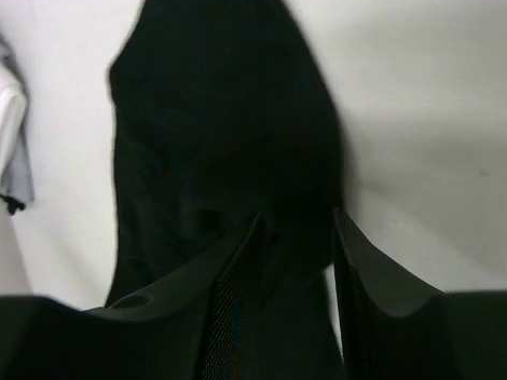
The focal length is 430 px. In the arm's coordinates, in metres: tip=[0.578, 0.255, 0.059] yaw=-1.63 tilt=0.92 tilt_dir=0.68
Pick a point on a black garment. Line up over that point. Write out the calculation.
Black garment: at (229, 130)
Where the gripper would land: (337, 201)
Offset right in the image ≈ -0.059 m
Offset up in the image ≈ 0.024 m
Image right, in the arm's axes = (cos(yaw), sin(yaw)) = (cos(-1.63), sin(-1.63)) = (-0.059, -0.998)
Image up, in the arm's axes = (-sin(yaw), cos(yaw)) = (0.998, -0.059)
Move = offset right × image right + offset up × image up = -0.059 × (-0.059, -0.998) + 0.024 × (0.998, -0.059) = (0.027, 0.057) m
Target = tip + move = (0.578, 0.255) + (0.027, 0.057) = (0.605, 0.312) m
Distance to move = √(0.027² + 0.057²) = 0.063 m
Lined up already (within 0.02 m)? 0.063 ≥ 0.02, so no
